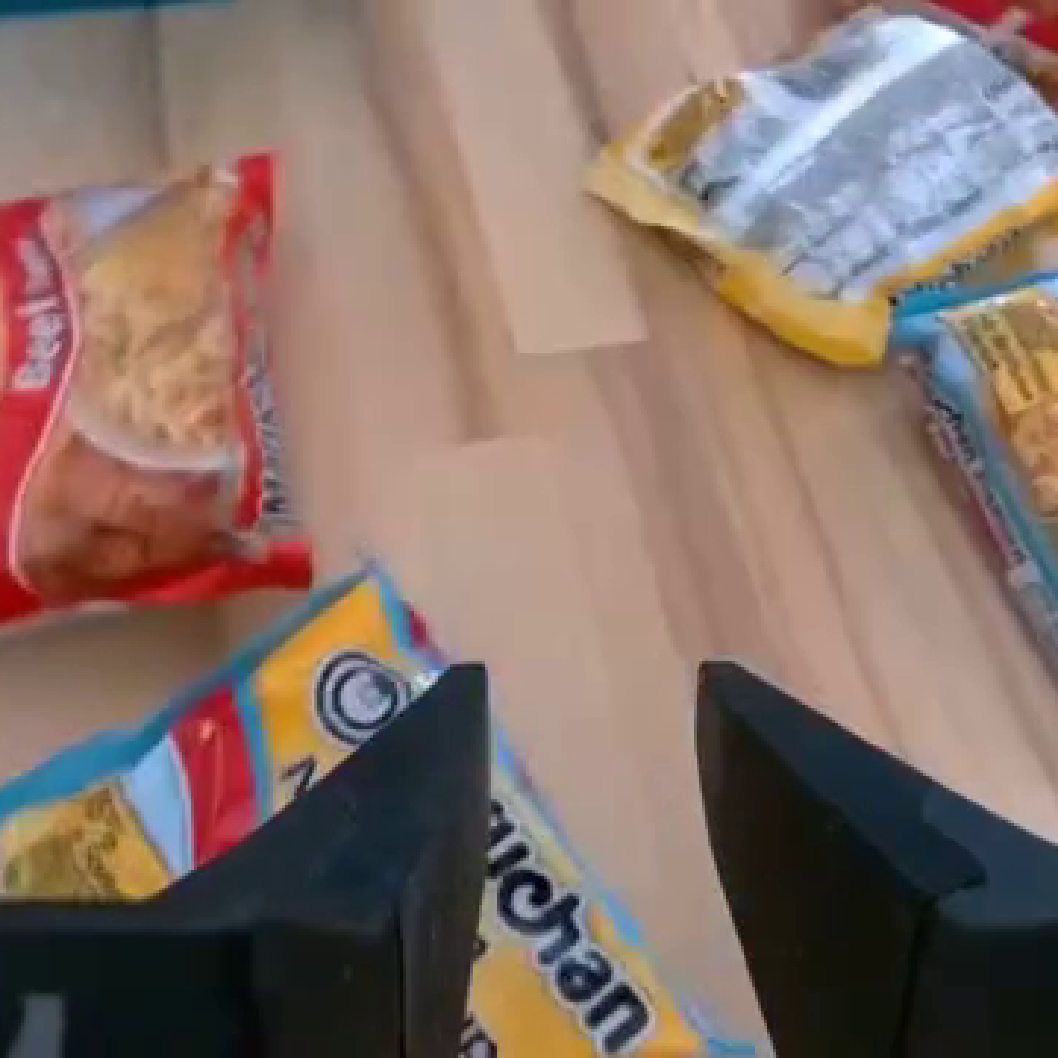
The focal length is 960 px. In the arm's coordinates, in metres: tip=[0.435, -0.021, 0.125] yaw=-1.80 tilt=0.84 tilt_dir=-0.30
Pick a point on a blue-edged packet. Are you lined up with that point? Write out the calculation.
Blue-edged packet: pixel (286, 745)
Spot straight below the gripper: (528, 837)
Error right in the picture ≈ -0.050 m
Error up in the picture ≈ 0.017 m
Picture right, in the arm's axes = (cos(yaw), sin(yaw)) = (cos(-1.80), sin(-1.80)) = (-0.227, -0.974)
Picture up, in the arm's axes = (-sin(yaw), cos(yaw)) = (0.974, -0.227)
Move = error right × picture right + error up × picture up = -0.050 × (-0.227, -0.974) + 0.017 × (0.974, -0.227) = (0.028, 0.045) m
Target = tip + move = (0.435, -0.021) + (0.028, 0.045) = (0.463, 0.024) m
Distance to move = √(0.028² + 0.045²) = 0.053 m
Lined up (within 0.02 m)? 0.053 ≥ 0.02, so no
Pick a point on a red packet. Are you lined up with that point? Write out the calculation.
Red packet: pixel (51, 398)
Spot straight below the gripper: (528, 837)
Error right in the picture ≈ -0.109 m
Error up in the picture ≈ 0.090 m
Picture right, in the arm's axes = (cos(yaw), sin(yaw)) = (cos(-1.80), sin(-1.80)) = (-0.227, -0.974)
Picture up, in the arm's axes = (-sin(yaw), cos(yaw)) = (0.974, -0.227)
Move = error right × picture right + error up × picture up = -0.109 × (-0.227, -0.974) + 0.090 × (0.974, -0.227) = (0.112, 0.086) m
Target = tip + move = (0.435, -0.021) + (0.112, 0.086) = (0.547, 0.065) m
Distance to move = √(0.112² + 0.086²) = 0.141 m
Lined up (within 0.02 m)? 0.141 ≥ 0.02, so no
